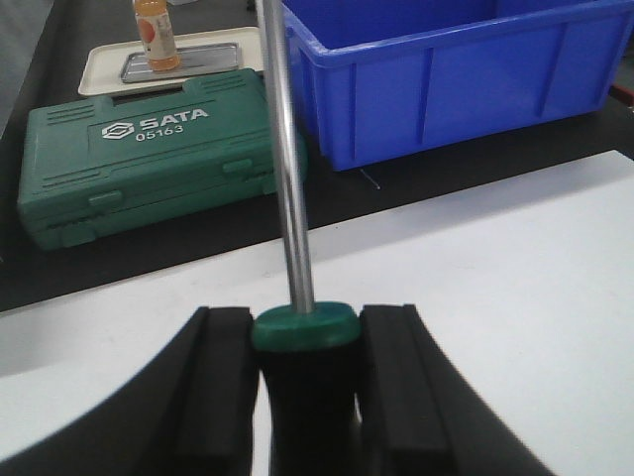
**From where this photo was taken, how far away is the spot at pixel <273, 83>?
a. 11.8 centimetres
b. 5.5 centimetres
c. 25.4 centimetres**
a

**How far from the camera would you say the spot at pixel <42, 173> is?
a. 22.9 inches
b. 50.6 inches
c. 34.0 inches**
a

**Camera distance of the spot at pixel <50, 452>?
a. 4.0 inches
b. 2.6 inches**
b

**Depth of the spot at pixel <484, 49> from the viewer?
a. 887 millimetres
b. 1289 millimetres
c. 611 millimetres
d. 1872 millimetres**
c

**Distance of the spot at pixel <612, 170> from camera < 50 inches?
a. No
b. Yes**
b

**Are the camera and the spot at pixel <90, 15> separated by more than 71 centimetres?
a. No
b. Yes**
b

